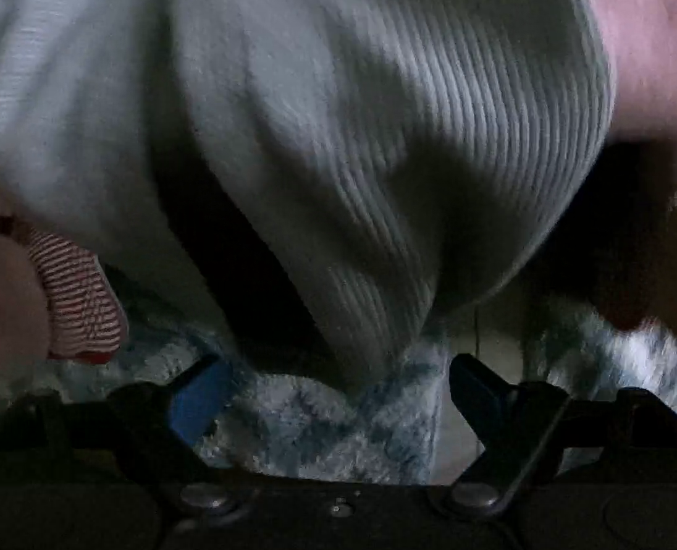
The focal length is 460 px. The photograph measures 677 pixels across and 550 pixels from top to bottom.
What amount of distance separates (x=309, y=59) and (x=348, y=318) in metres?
0.07

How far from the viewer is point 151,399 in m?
0.08

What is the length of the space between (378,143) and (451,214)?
0.03m

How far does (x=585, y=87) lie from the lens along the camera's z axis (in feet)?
0.31

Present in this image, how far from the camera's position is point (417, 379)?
0.43 m

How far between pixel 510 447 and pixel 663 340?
455mm

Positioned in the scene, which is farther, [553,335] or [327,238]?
[553,335]

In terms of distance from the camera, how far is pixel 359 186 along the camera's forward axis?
10.8 centimetres

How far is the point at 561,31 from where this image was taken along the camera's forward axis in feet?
0.30

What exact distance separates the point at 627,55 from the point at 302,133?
89 mm

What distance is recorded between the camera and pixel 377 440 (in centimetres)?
43.2

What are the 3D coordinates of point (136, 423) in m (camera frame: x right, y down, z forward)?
(-0.036, 0.027, 0.073)

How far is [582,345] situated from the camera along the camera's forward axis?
41.1 centimetres

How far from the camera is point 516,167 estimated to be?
10.3cm

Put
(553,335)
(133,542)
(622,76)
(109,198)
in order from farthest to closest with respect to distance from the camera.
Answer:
(553,335)
(109,198)
(622,76)
(133,542)

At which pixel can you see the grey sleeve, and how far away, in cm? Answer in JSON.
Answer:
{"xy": [333, 135], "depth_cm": 10.2}

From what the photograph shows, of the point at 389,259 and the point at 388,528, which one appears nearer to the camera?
the point at 388,528

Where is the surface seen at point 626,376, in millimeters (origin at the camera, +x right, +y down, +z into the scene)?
(294, 107, 396)
